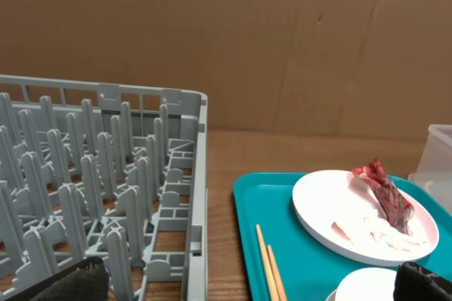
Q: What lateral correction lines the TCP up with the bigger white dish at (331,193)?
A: right: 11.3 cm
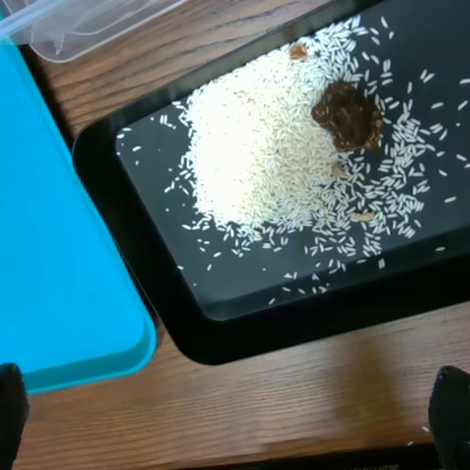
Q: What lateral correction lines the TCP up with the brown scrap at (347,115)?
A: right: 6.8 cm
